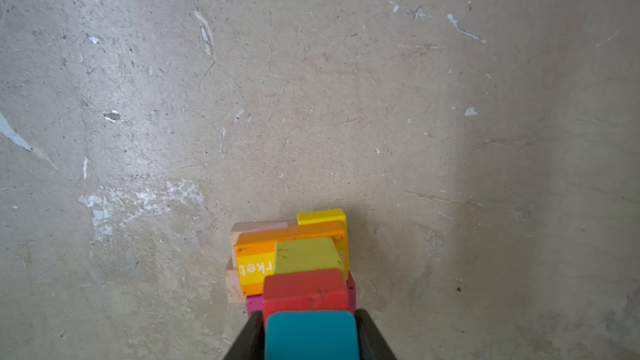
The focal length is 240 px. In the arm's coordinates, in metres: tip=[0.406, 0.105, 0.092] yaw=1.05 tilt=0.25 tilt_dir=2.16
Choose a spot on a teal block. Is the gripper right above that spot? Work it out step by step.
Teal block: at (312, 354)
Going straight down, the gripper lands at: (304, 325)
Gap right in the image ~ 0.001 m
Gap up in the image ~ 0.006 m (as if seen from straight overhead; perspective puts the point's pixel below the landing spot)
Image right, in the arm's axes = (cos(yaw), sin(yaw)) = (cos(1.05), sin(1.05)) = (0.498, 0.867)
Image up, in the arm's axes = (-sin(yaw), cos(yaw)) = (-0.867, 0.498)
Move = gap right * image right + gap up * image up = 0.001 * (0.498, 0.867) + 0.006 * (-0.867, 0.498) = (-0.005, 0.004) m
Goal = tip + move = (0.406, 0.105) + (-0.005, 0.004) = (0.401, 0.109) m
Distance to move = sqrt((-0.005)**2 + 0.004**2) = 0.006 m
Lined up (within 0.02 m)? 0.006 < 0.02, so yes
